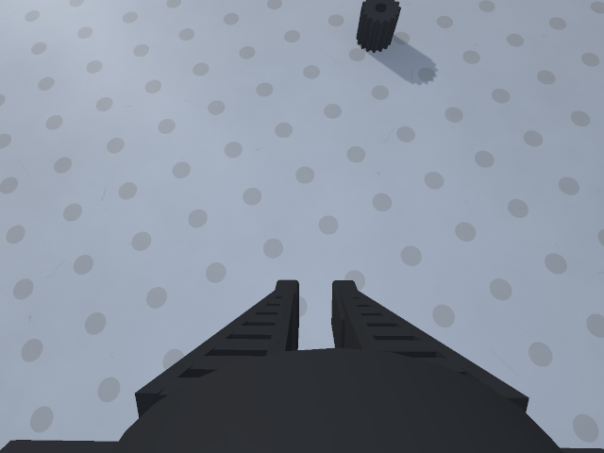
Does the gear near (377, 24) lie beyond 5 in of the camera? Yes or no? Yes
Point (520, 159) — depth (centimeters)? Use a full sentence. From the lens, point (520, 159) is about 18.5 cm away.
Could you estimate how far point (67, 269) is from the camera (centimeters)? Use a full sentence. Point (67, 269) has a depth from the camera of 17.5 cm.
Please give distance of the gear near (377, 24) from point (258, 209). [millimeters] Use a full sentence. A straight line from the gear near (377, 24) to point (258, 209) would be 154 mm long.
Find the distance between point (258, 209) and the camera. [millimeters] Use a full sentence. From the lens, point (258, 209) is about 181 mm away.
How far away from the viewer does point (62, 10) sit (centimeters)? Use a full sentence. The estimated depth of point (62, 10) from the camera is 23.5 cm.
